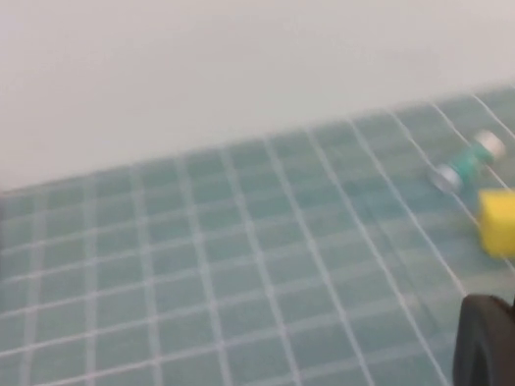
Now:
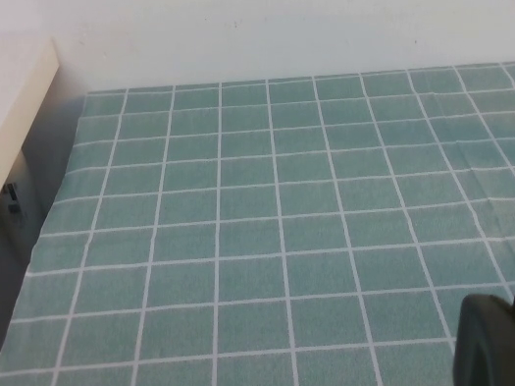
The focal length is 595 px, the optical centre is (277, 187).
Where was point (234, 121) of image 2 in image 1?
[151, 206]
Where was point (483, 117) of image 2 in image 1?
[383, 169]
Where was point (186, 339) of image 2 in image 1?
out of view
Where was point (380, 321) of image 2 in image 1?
out of view
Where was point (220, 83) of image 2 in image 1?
[131, 164]
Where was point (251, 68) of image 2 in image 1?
[160, 145]
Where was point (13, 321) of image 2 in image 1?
out of view
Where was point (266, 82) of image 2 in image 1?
[176, 156]
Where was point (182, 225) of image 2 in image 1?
[115, 330]
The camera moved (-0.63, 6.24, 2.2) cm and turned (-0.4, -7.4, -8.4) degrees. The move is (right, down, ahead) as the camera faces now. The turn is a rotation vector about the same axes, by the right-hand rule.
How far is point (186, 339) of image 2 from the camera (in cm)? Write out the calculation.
In image 1: out of view, so can't triangulate
Depth by eye ≈ 37.2 cm
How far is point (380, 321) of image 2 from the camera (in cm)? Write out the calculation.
In image 1: out of view, so can't triangulate
Depth by eye ≈ 37.7 cm
